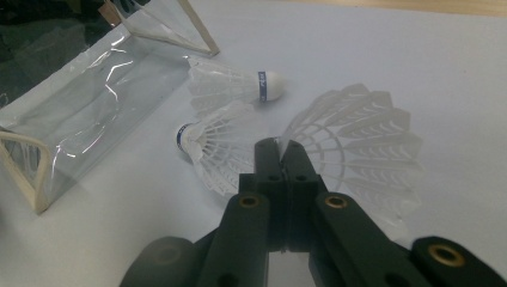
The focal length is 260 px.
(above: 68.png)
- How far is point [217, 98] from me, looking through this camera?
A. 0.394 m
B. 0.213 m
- B
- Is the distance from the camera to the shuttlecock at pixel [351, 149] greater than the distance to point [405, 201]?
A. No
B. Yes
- B
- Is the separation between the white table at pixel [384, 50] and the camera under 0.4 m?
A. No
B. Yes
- B
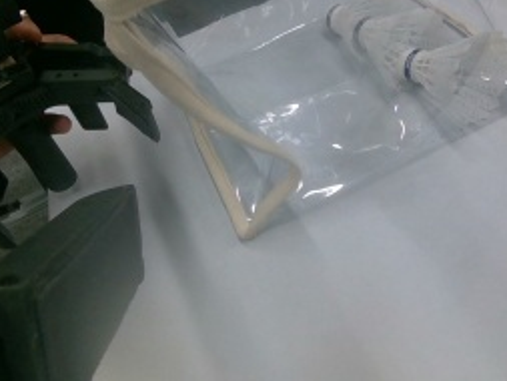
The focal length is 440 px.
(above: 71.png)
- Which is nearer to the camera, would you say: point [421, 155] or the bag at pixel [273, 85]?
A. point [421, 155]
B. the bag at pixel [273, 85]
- A
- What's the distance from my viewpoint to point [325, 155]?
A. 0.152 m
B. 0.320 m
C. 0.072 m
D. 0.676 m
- B
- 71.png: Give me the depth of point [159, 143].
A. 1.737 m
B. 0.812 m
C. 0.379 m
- C
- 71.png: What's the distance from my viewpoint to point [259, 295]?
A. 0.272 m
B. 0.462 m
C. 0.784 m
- A
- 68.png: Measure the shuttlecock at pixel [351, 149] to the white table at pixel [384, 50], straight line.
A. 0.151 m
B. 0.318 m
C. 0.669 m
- A
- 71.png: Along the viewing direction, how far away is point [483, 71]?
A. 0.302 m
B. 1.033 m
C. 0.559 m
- A
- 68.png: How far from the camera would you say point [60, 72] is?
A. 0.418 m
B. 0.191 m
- A
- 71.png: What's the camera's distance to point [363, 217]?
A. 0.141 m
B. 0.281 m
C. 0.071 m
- B
